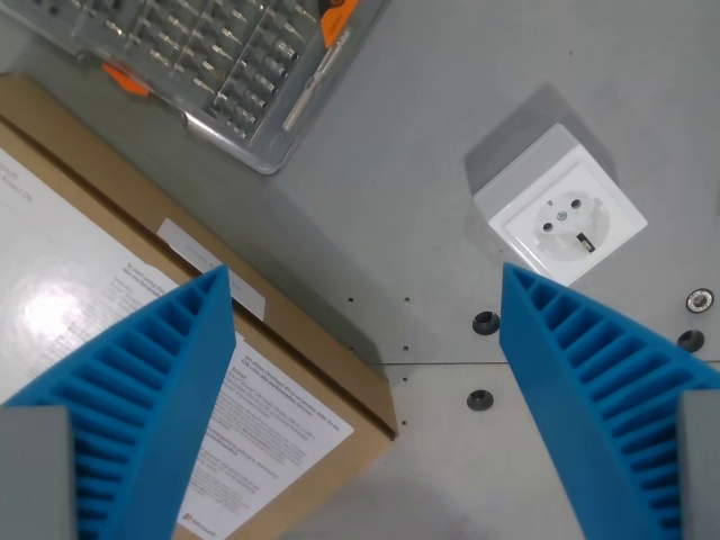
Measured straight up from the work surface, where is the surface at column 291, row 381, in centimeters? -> Roughly 6.1 cm.
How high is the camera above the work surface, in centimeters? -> Roughly 38.5 cm.
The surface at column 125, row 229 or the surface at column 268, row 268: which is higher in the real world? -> The surface at column 125, row 229.
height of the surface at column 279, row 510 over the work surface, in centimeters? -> Roughly 5.5 cm.
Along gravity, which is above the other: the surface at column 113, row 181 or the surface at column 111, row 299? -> The surface at column 111, row 299.
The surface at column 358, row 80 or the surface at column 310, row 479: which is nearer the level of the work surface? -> The surface at column 358, row 80.
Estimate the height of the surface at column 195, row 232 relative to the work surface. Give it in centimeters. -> Roughly 1.7 cm.
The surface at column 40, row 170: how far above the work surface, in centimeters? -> Roughly 6.1 cm.
